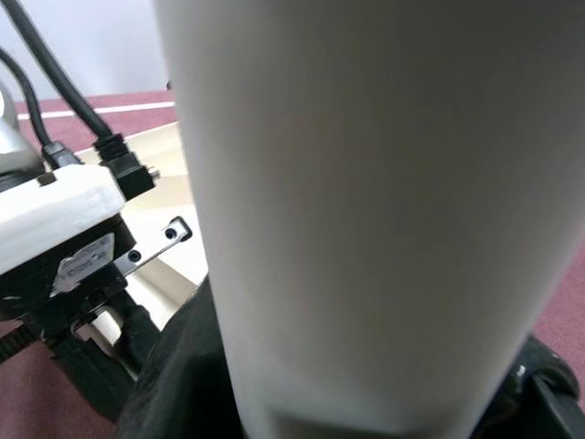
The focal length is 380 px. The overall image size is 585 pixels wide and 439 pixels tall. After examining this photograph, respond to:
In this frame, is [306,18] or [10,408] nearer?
[306,18]

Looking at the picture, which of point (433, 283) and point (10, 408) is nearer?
point (433, 283)

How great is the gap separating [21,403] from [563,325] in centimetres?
29.7

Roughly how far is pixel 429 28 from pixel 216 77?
2.5 cm

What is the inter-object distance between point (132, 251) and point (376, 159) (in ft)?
0.469

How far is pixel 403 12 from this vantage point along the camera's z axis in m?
0.037

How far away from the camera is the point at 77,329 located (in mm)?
174

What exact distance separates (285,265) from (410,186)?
1.9 cm

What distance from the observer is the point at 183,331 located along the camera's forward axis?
6.1cm

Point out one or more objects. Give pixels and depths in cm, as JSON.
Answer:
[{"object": "leg", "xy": [369, 202], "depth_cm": 4.5}]

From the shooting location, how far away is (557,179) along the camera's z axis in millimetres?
44

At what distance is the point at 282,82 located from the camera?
42 mm

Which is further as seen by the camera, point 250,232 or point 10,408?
point 10,408

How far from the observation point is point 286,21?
0.132 ft

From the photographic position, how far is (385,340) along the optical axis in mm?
53

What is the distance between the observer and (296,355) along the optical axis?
5.7 centimetres

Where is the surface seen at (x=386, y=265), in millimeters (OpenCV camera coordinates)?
(12, 6, 48)

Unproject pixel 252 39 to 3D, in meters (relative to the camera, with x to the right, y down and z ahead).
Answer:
(-0.005, -0.020, 0.042)
